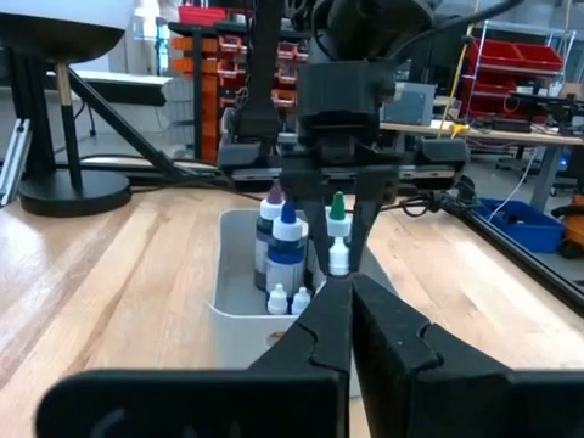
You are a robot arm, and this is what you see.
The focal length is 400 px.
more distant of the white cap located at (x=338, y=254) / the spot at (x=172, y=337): the spot at (x=172, y=337)
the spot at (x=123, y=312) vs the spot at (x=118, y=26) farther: the spot at (x=118, y=26)
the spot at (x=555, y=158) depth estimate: 262.9 cm
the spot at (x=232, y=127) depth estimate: 67.3 cm
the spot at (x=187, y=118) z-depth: 261.7 cm
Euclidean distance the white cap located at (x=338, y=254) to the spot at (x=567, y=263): 261.0 cm
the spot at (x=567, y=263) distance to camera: 229.8 cm
